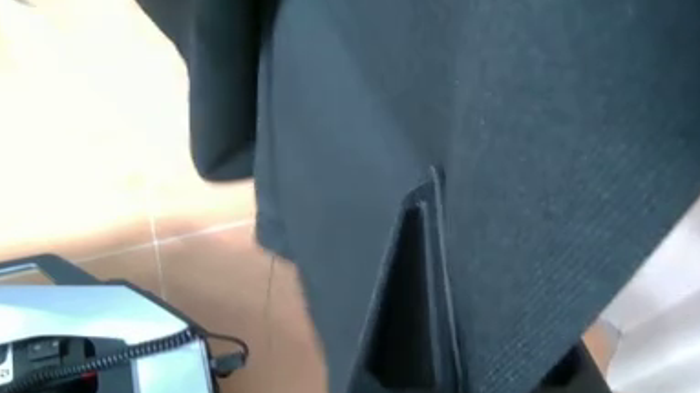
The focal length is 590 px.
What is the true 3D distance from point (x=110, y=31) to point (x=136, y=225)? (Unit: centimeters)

about 48.6 centimeters

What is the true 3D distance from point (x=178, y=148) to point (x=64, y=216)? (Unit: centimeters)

about 25.2 centimeters

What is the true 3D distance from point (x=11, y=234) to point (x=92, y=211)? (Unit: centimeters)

about 14.9 centimeters

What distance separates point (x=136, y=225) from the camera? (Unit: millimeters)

about 1198 millimeters

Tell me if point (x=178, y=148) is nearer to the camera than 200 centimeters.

yes

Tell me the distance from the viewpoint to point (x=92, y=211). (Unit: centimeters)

about 120.6 centimeters

